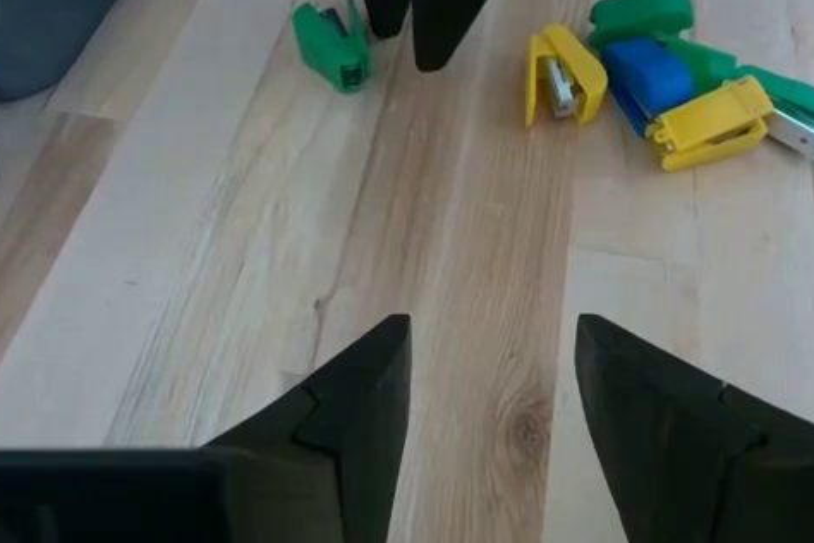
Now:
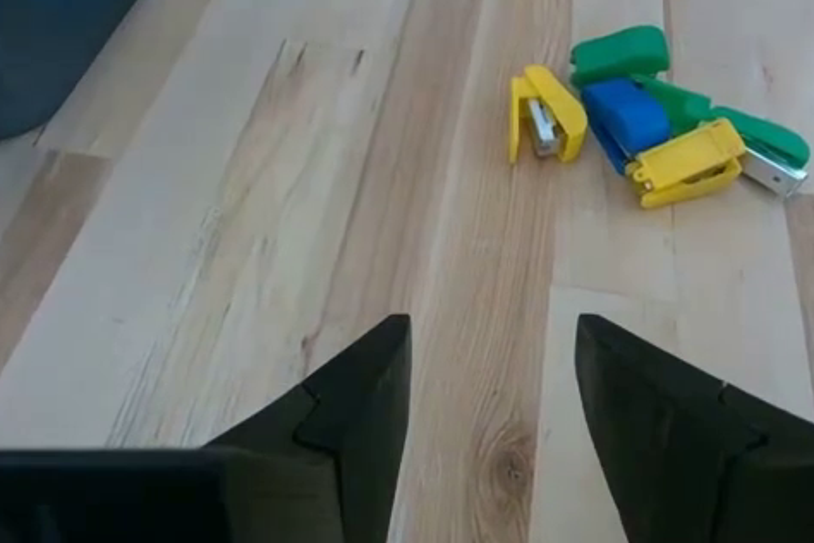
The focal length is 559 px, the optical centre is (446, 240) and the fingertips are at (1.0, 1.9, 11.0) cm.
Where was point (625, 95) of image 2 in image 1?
[647, 54]
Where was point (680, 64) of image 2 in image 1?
[704, 22]
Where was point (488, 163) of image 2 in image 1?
[504, 123]
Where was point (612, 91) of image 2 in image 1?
[633, 50]
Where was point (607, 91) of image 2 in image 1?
[628, 50]
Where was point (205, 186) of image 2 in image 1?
[216, 147]
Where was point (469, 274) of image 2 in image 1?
[485, 236]
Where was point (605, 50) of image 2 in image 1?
[626, 8]
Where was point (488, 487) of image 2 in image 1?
[504, 447]
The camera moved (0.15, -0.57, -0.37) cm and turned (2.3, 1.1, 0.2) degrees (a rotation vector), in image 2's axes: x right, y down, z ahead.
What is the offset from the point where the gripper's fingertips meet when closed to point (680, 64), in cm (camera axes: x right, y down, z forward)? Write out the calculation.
Match in image 1: (704, 22)
Lens distortion: small
Without the rotation = (704, 22) rotated by (-2.3, -1.1, -0.2) degrees = (687, 48)
Disparity in y = 48 − 64 = -16 px
Pixels from centre = 48 − 240 = -192 px
Depth = (focal length × move down − pixels from centre × move ahead) / disparity = (559 × (-0.57) − (-192) × (-0.37)) / (-16) = (-318.63 − 71.04) / (-16) = -389.67 / (-16) = 24.4 cm
Right of the camera = (x − centre x) × depth / focal length = (680 − 446) × 24.4 / 559 = 10.2 cm
Down from the camera = (y − centre y) × depth / focal length = (64 − 240) × 24.4 / 559 = -7.7 cm
Offset = (right, down, depth) − fingertips = (10.2, -7.7, 24.4) − (1.0, 1.9, 11.0) = (9.2, -9.6, 13.4) cm
If I closed now, would that point be between the fingertips? no
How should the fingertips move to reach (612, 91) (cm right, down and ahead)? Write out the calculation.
Match in image 1: (633, 50)
Lens distortion: small, but the parallax is too slight for a reliable depth
Estimated depth ≈ 21.9 cm
Right of the camera = (x − centre x) × depth / focal length = (612 − 446) × 21.9 / 559 = 6.5 cm
Down from the camera = (y − centre y) × depth / focal length = (91 − 240) × 21.9 / 559 = -5.8 cm
Offset = (right, down, depth) − fingertips = (6.5, -5.8, 21.9) − (1.0, 1.9, 11.0) = (5.5, -7.7, 10.9) cm
If I closed now, would that point be between the fingertips? no
